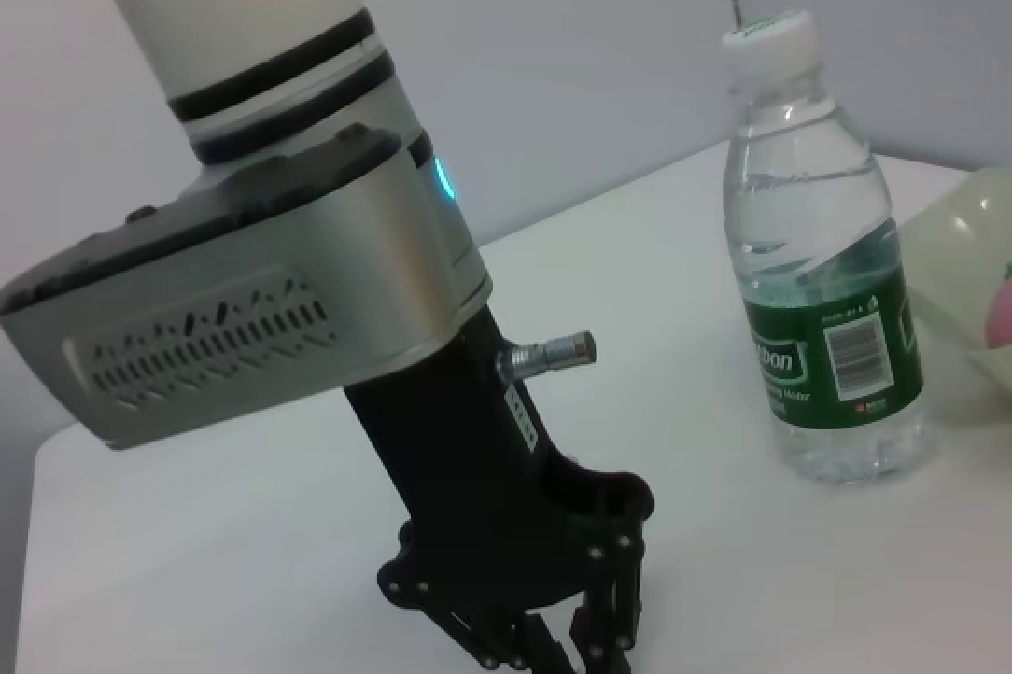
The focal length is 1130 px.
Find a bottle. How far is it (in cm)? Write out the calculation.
Location: (809, 228)
Edge pixels: (767, 20), (863, 479)
Size in the image = √((863 - 767)² + (479 - 20)²) = 469 px
True size ≈ 17.7 cm
Distance from the camera = focal length × true size / size in the image = 1130 × 17.7 / 469 = 42.6 cm
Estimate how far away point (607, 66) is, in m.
0.88
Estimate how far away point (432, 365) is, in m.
0.30
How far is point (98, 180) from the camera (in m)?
0.78
